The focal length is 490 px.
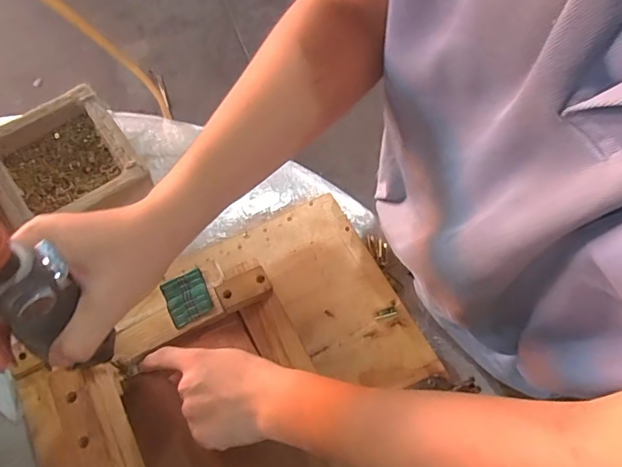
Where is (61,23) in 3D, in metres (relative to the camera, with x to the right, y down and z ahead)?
(-0.916, -0.771, 1.718)

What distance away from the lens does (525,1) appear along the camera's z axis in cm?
21.0

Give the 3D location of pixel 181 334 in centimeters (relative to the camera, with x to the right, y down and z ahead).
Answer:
(-13.6, 10.7, 50.4)

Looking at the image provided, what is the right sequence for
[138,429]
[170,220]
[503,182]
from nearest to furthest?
[503,182]
[170,220]
[138,429]

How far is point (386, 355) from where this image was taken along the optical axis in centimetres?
56.9

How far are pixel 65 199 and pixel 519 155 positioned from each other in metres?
0.53

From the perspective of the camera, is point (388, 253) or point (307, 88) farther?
point (388, 253)

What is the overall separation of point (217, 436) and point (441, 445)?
20.8cm

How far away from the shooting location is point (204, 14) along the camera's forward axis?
6.293 feet

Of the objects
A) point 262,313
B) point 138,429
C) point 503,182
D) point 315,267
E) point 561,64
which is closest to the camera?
point 561,64

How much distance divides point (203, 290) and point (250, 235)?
116 millimetres

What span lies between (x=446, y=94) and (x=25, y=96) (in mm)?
1840

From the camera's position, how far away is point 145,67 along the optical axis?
5.768 ft

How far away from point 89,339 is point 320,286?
33.5 centimetres

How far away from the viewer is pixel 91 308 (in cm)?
29.6

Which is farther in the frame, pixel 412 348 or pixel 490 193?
pixel 412 348

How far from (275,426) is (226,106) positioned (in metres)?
0.26

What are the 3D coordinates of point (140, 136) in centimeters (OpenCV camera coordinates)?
(-24.4, -13.9, 67.7)

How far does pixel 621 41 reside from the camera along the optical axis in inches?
7.10

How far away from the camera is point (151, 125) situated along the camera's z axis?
69.2 centimetres

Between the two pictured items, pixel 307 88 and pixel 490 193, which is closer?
pixel 490 193

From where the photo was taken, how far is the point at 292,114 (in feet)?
1.19

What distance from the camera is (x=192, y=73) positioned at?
181.9cm
